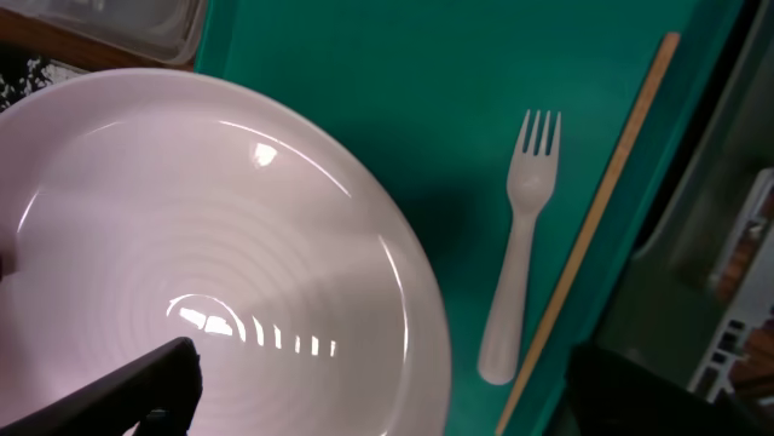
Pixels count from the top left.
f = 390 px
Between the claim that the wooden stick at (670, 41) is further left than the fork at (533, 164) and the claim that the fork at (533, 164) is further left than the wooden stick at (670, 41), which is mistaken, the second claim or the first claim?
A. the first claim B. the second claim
A
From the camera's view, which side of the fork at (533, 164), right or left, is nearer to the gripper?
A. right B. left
B
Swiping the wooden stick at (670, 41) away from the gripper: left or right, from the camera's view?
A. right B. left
A
